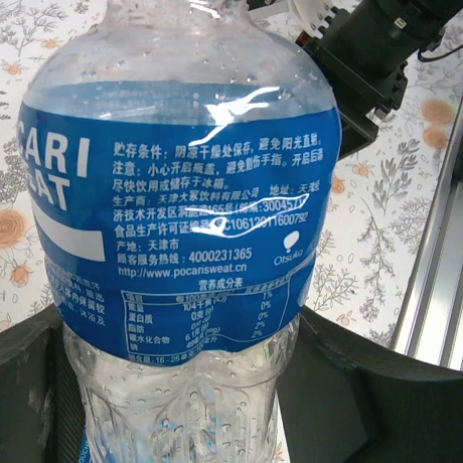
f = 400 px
> Ignore everything else; how wide is the blue label at 182,201? Tell me briefly.
Maybe 51 millimeters.
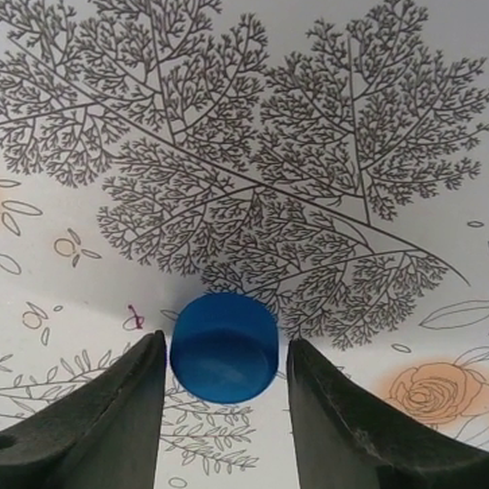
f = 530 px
> Ignore everything else; how wide is the blue cap at 224,346? Tell me briefly.
Maybe 28 millimeters.
